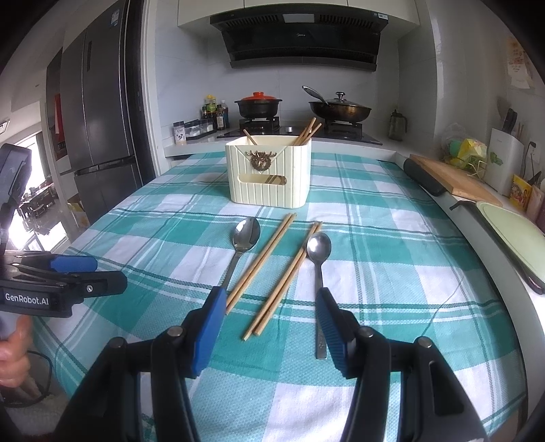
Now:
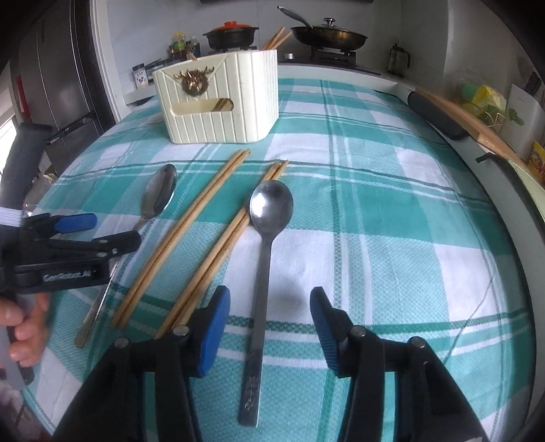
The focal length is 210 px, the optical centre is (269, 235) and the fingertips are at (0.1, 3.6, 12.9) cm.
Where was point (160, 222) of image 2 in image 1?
[245, 254]
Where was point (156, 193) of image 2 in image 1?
[249, 234]
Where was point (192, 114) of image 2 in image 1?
[255, 183]
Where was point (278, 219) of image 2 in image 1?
[323, 253]
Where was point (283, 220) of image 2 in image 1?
[326, 255]
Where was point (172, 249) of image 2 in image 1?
[259, 269]
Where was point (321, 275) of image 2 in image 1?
[349, 282]
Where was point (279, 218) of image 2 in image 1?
[324, 253]
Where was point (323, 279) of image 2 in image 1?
[350, 284]
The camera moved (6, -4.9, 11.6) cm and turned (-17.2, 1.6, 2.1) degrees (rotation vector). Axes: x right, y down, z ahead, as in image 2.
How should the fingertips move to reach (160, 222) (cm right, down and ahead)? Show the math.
Same point in image 1: (245, 254)
Lens distortion: too large to triangulate
Estimated depth ≈ 18.1 cm
Right of the camera ≈ -10.4 cm
Down from the camera ≈ -1.2 cm
Offset = (right, down, depth) − fingertips = (-10.4, -1.2, 18.1) − (0.1, 3.6, 12.9) = (-10.5, -4.8, 5.2) cm
If I closed now, would that point be between the fingertips? no
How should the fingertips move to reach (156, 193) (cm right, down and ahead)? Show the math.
Same point in image 1: (249, 234)
Lens distortion: too large to triangulate
Estimated depth ≈ 18.4 cm
Right of the camera ≈ -11.1 cm
Down from the camera ≈ -4.2 cm
Offset = (right, down, depth) − fingertips = (-11.1, -4.2, 18.4) − (0.1, 3.6, 12.9) = (-11.2, -7.8, 5.5) cm
If I closed now, would that point be between the fingertips? no
